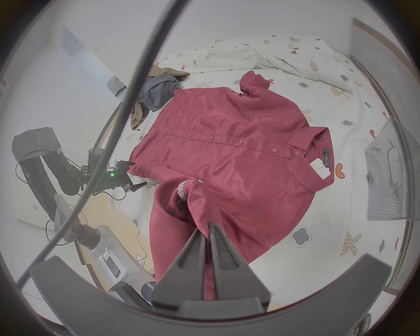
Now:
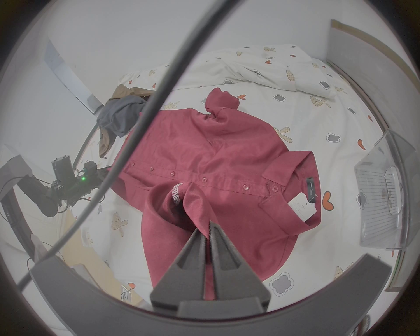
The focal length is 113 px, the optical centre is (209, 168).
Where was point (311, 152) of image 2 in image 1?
[327, 128]
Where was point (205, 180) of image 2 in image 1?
[241, 142]
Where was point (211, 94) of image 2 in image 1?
[246, 75]
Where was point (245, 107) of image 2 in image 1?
[273, 89]
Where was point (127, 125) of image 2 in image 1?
[161, 100]
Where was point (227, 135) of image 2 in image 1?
[259, 109]
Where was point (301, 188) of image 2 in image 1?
[318, 156]
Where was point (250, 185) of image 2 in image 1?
[277, 149]
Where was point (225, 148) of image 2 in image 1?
[257, 119]
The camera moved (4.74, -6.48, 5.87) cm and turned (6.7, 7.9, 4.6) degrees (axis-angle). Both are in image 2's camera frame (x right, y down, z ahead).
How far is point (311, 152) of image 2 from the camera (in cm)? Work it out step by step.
In image 1: (327, 128)
Lens distortion: too large to triangulate
Depth by eye ≈ 18.7 cm
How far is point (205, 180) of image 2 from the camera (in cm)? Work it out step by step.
In image 1: (241, 142)
Lens distortion: small
Without the rotation = (241, 142) rotated by (-6.7, -7.9, -4.6) degrees = (223, 154)
Shift in y = 154 − 180 = -26 px
Pixels from centre = 154 − 168 = -14 px
Depth = (focal length × move down − pixels from centre × move ahead) ÷ shift = (113 × (-6.48) − (-14) × 5.87) ÷ (-26) = (-732.24 − (-82.18)) ÷ (-26) = -650.06 ÷ (-26) = 25.0 cm
